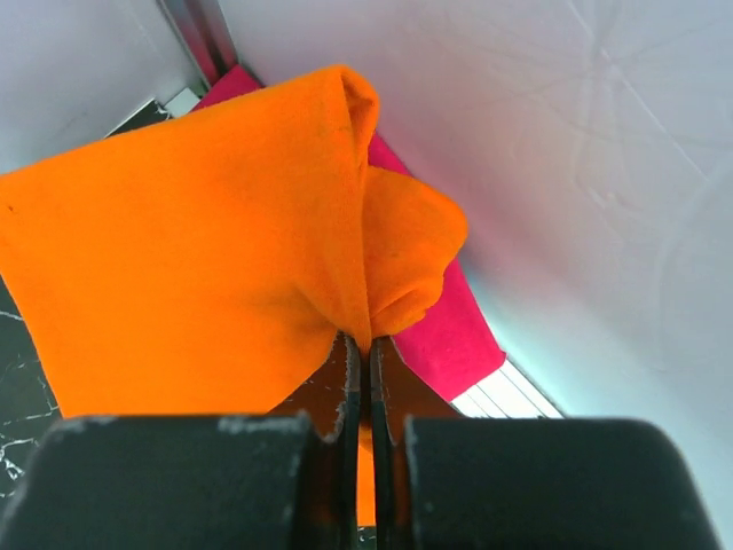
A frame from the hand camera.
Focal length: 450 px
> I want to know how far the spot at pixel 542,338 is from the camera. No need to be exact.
269 mm
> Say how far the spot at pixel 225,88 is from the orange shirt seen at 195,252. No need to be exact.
242 mm
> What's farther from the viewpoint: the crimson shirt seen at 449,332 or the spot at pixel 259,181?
the crimson shirt seen at 449,332
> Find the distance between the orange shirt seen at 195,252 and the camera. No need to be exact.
145 mm
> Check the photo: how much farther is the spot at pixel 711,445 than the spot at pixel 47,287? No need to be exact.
38 mm
